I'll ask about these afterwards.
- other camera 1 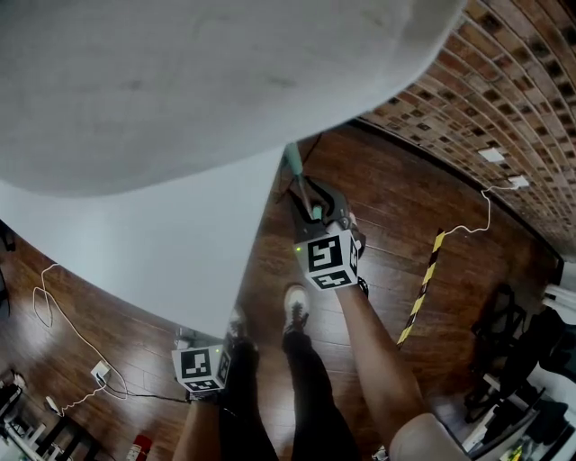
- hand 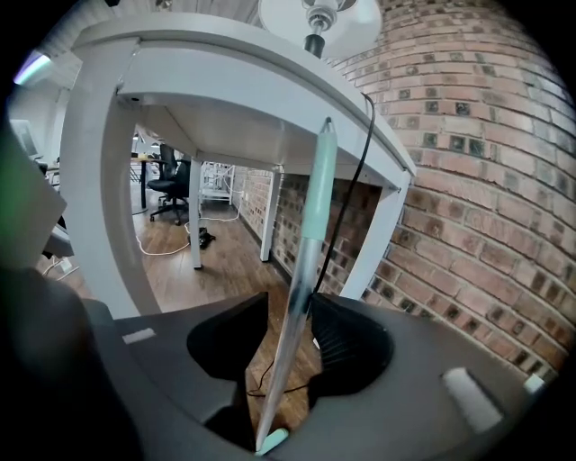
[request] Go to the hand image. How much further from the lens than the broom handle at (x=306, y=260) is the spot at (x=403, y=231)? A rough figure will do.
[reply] 10 inches.
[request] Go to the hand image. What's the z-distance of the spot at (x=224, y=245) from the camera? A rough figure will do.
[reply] 46 inches.
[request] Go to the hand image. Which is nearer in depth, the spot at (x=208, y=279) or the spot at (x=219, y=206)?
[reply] The spot at (x=208, y=279).
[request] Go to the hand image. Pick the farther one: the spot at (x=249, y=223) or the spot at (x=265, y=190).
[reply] The spot at (x=249, y=223).
